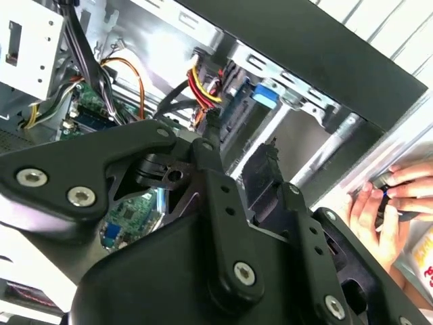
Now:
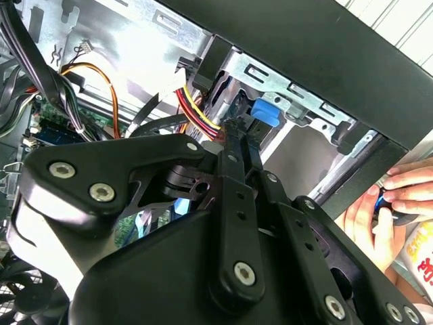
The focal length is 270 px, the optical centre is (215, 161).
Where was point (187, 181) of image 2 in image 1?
moved
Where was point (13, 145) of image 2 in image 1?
[53, 128]
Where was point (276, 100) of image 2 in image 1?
[273, 86]
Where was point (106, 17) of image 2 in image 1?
[139, 19]
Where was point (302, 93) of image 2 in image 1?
[293, 79]
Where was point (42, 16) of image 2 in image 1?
[89, 17]
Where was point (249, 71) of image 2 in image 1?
[250, 60]
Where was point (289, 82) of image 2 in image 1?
[282, 69]
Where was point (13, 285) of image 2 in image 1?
hidden
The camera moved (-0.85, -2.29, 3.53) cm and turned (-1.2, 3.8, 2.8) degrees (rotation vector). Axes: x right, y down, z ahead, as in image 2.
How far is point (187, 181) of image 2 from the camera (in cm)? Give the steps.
Same point in image 1: it moved, so can't triangulate
Estimated depth ≈ 11.3 cm
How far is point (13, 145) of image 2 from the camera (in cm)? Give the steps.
Same point in image 1: (53, 128)
Lens distortion: small
With the camera's turn undone = (53, 128) rotated by (1.2, -3.8, -2.8) degrees = (25, 129)
Disparity in y = 129 - 145 = -16 px
Pixels from centre = 129 - 161 = -32 px
Depth = (focal length · move down - pixels from centre · move ahead) / disparity = (270 · (-2.29) - (-32) · 3.53) / (-16) = (-618.3 - (-112.96)) / (-16) = -505.34 / (-16) = 31.6 cm
